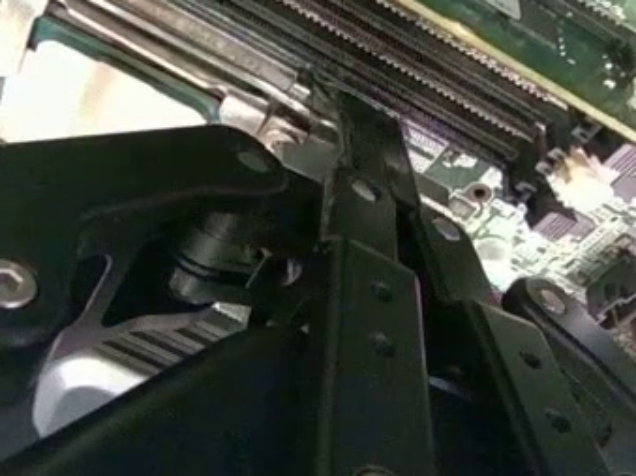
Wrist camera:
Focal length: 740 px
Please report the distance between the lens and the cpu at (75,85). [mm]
The distance between the camera and the cpu at (75,85) comes out to 156 millimetres.

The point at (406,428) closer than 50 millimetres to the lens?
no

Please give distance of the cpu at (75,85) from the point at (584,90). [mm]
The Euclidean distance from the cpu at (75,85) to the point at (584,90) measures 102 millimetres.

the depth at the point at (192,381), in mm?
Relative to the camera, the point at (192,381) sits at a depth of 76 millimetres.

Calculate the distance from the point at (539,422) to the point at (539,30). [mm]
distance from the point at (539,422) to the point at (539,30) is roughly 69 millimetres

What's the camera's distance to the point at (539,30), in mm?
The depth of the point at (539,30) is 123 millimetres.

